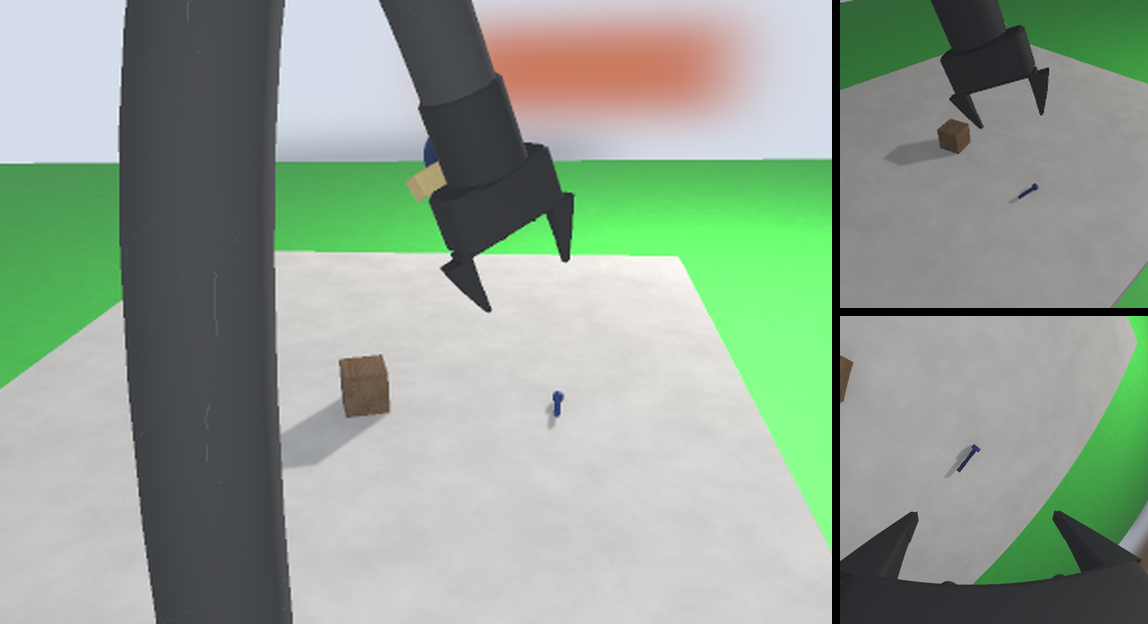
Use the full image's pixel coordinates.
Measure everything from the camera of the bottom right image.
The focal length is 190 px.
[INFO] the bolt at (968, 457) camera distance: 0.236 meters.
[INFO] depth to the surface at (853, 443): 0.170 meters.
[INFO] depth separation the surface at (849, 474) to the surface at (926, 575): 0.120 meters.
